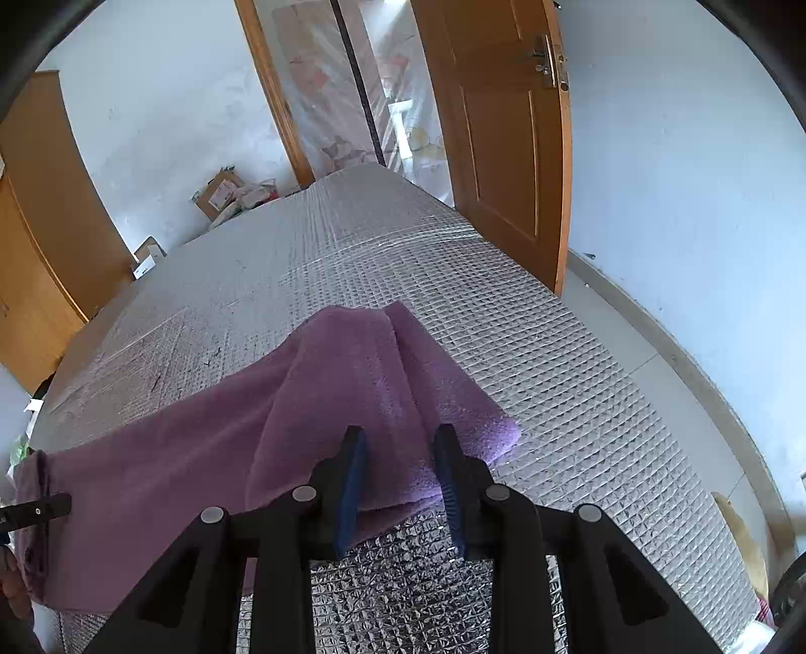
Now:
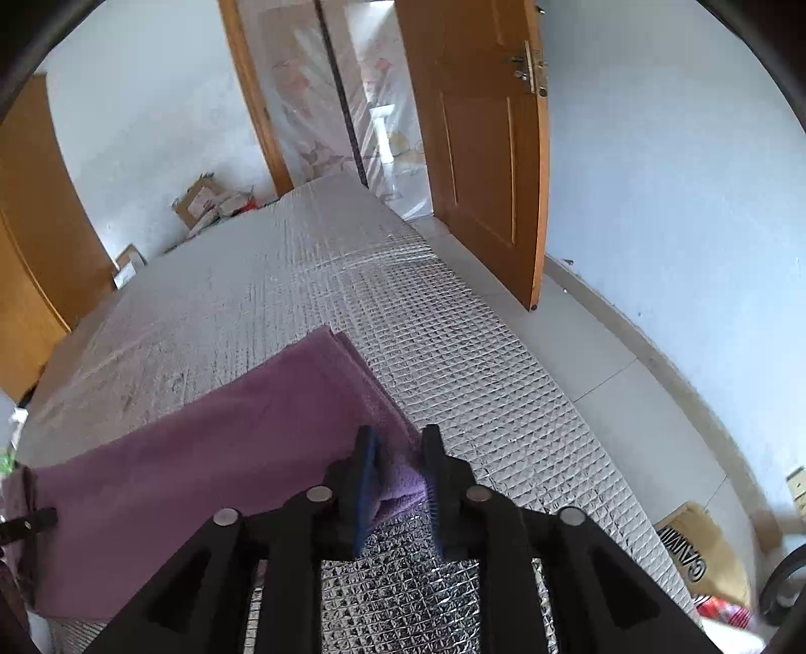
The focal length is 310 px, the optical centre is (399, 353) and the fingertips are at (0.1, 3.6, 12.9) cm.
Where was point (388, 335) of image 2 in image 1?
[443, 306]
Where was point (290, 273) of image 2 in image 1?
[317, 257]
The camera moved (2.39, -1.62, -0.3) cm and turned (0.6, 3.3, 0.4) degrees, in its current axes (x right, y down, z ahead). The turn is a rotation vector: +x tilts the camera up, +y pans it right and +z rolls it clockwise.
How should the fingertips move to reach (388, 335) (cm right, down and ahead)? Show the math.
Match in image 1: (443, 306)
Lens distortion: small
Corrected for the turn = (443, 306) rotated by (-0.6, -3.3, -0.4) degrees = (425, 309)
Parallax in x = 425 - 388 = 37 px
Pixels from centre = 425 - 399 = 26 px
Depth = (focal length · move right - pixels from centre · move ahead) / parallax = (310 · 2.39 - 26 · (-0.3)) / 37 = (740.9 - (-7.8)) / 37 = 748.7 / 37 = 20.2 cm
Right of the camera = (x - centre x) · depth / focal length = (388 - 399) · 20.2 / 310 = -0.7 cm
Down from the camera = (y - centre y) · depth / focal length = (335 - 353) · 20.2 / 310 = -1.2 cm
Offset = (right, down, depth) - fingertips = (-0.7, -1.2, 20.2) - (0.1, 3.6, 12.9) = (-0.8, -4.8, 7.3) cm
Would closing now pinch that exact spot? no
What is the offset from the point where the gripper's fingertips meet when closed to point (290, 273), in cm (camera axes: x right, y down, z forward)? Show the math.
Match in image 1: (317, 257)
Lens distortion: too large to triangulate
Estimated depth ≈ 27.5 cm
Right of the camera ≈ -10.3 cm
Down from the camera ≈ -7.6 cm
Offset = (right, down, depth) - fingertips = (-10.3, -7.6, 27.5) - (0.1, 3.6, 12.9) = (-10.4, -11.2, 14.6) cm
Would closing now pinch that exact spot? no
